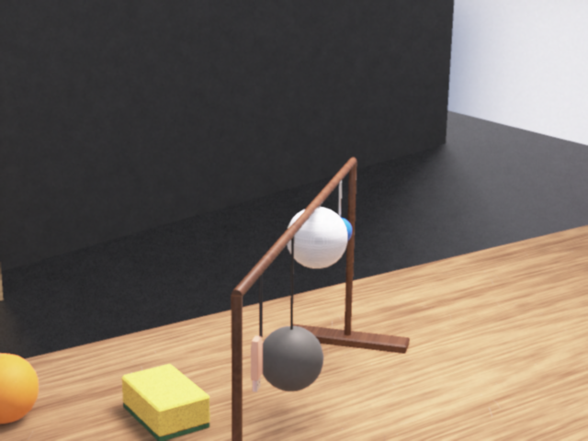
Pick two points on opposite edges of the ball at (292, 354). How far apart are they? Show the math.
Actual size ≈ 6.1 cm
Endpoints: (292, 330), (292, 390)
Size in pixels = 390 − 330 = 60 px
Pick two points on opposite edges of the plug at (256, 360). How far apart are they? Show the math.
Actual size ≈ 5.2 cm
Endpoints: (256, 335), (256, 391)
Size in pixels = 391 − 335 = 56 px
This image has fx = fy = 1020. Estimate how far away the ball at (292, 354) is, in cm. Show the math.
Distance = focal length × actual size ÷ size in pixels = 1020 × 6.1 ÷ 60 = 103.7 cm
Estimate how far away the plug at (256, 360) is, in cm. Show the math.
Distance = focal length × actual size ÷ size in pixels = 1020 × 5.2 ÷ 56 = 94.7 cm
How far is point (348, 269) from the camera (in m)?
1.311
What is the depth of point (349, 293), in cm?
132.1
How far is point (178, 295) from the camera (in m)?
3.699
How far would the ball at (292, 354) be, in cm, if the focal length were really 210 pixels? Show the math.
Distance = focal length × actual size ÷ size in pixels = 210 × 6.1 ÷ 60 = 21.4 cm
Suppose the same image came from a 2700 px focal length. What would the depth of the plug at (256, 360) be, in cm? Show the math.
Distance = focal length × actual size ÷ size in pixels = 2700 × 5.2 ÷ 56 = 250.7 cm
